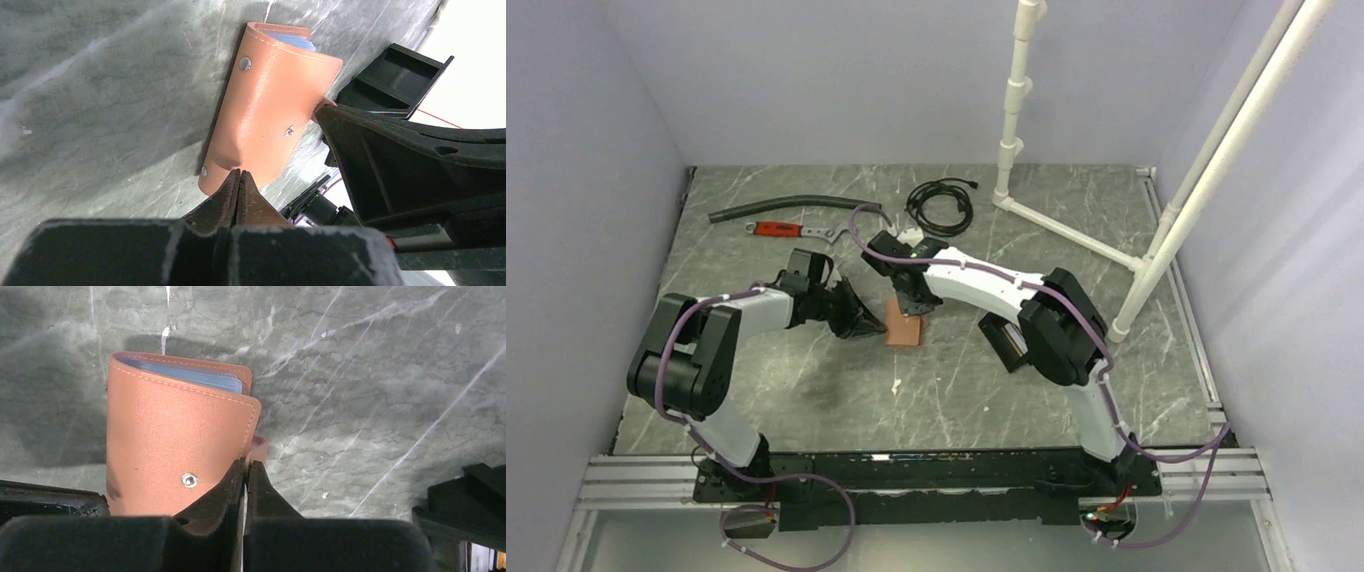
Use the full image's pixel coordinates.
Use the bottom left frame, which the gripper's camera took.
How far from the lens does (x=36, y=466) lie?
0.179 m

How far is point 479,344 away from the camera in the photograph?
0.171 m

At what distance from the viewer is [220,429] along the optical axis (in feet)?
0.473

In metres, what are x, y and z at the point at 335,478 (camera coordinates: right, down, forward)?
(0.057, 0.034, 0.202)

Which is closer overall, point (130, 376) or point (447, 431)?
point (130, 376)

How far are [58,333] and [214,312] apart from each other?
8.0 cm

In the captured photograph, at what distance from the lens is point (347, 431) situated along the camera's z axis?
0.614 feet

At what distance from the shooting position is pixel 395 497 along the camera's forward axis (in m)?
0.213

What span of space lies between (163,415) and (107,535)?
0.114m

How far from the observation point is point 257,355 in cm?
16.3

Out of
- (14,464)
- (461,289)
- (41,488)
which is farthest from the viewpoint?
(14,464)

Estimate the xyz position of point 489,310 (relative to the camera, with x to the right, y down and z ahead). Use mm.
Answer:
(135, -67, 163)

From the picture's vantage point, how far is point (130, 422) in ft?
0.473

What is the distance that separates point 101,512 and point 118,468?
0.93 inches

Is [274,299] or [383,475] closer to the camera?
[274,299]

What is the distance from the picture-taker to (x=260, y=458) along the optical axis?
175 millimetres

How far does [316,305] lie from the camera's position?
155mm

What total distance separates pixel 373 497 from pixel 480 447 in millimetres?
82

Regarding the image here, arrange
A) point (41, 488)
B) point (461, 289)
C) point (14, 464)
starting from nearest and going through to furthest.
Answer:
point (41, 488) < point (461, 289) < point (14, 464)

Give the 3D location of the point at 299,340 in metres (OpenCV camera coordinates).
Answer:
(0.026, -0.049, 0.162)

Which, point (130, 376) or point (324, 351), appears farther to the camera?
point (324, 351)

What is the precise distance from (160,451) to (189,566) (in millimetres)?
109

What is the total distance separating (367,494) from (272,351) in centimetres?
12.4
